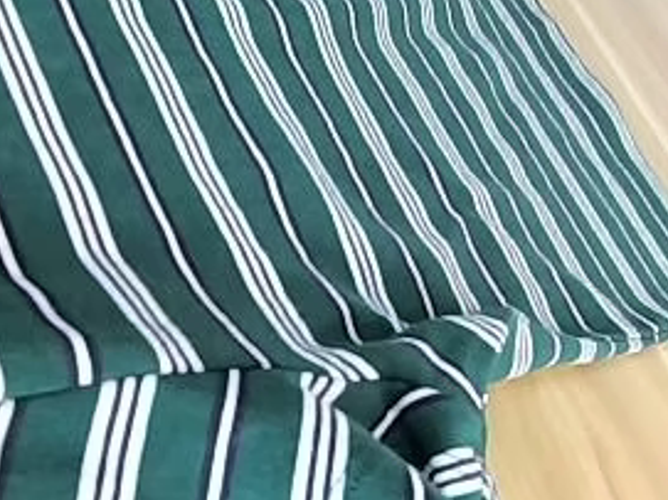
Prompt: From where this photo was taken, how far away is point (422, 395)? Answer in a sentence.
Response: The range from the camera to point (422, 395) is 18.7 cm.

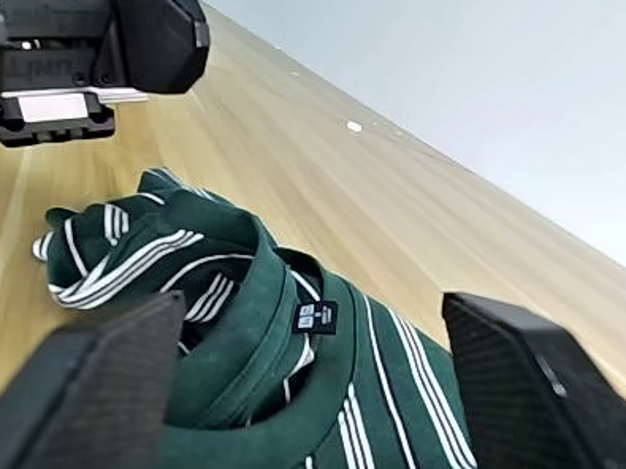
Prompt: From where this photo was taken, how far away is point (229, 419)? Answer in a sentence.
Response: The range from the camera to point (229, 419) is 16.3 cm.

